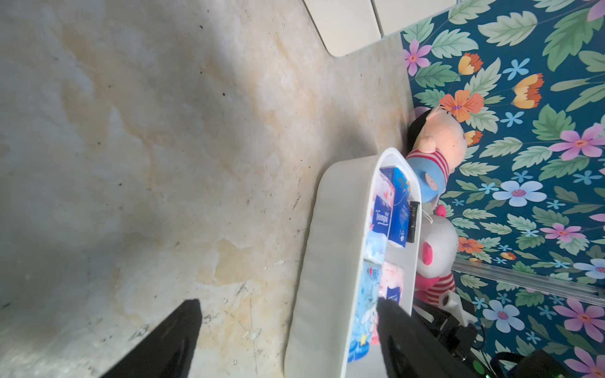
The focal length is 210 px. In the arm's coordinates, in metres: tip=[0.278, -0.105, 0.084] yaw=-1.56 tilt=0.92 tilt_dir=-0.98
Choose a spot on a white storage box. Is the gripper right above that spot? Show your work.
White storage box: at (326, 295)
Spot straight below the gripper: (215, 268)
Offset right in the picture ≈ 0.072 m
Offset up in the picture ≈ -0.031 m
Picture right, in the arm's axes = (cos(yaw), sin(yaw)) = (cos(-1.56), sin(-1.56)) = (0.011, -1.000)
Picture up, in the arm's axes = (-sin(yaw), cos(yaw)) = (1.000, 0.011)
Move = offset right × picture right + offset up × picture up = 0.072 × (0.011, -1.000) + (-0.031) × (1.000, 0.011) = (-0.030, -0.072) m
Goal = tip + move = (0.278, -0.105) + (-0.030, -0.072) = (0.248, -0.177) m
Distance to move = √((-0.030)² + (-0.072)²) = 0.078 m
Lined up (within 0.02 m)? 0.078 ≥ 0.02, so no
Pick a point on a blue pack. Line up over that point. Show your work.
Blue pack: at (400, 221)
Spot straight below the gripper: (215, 268)
Offset right in the picture ≈ 0.165 m
Offset up in the picture ≈ 0.017 m
Picture right, in the arm's axes = (cos(yaw), sin(yaw)) = (cos(-1.56), sin(-1.56)) = (0.011, -1.000)
Picture up, in the arm's axes = (-sin(yaw), cos(yaw)) = (1.000, 0.011)
Move = offset right × picture right + offset up × picture up = 0.165 × (0.011, -1.000) + 0.017 × (1.000, 0.011) = (0.019, -0.165) m
Goal = tip + move = (0.278, -0.105) + (0.019, -0.165) = (0.297, -0.270) m
Distance to move = √(0.019² + (-0.165)²) = 0.166 m
Lined up before moving (within 0.02 m)? 0.166 ≥ 0.02, so no
